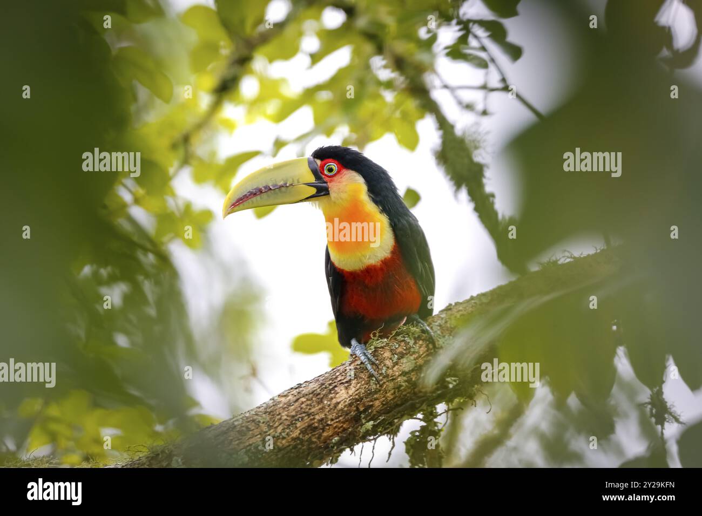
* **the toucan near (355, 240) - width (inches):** 4
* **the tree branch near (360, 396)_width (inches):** 3
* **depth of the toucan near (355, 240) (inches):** 28
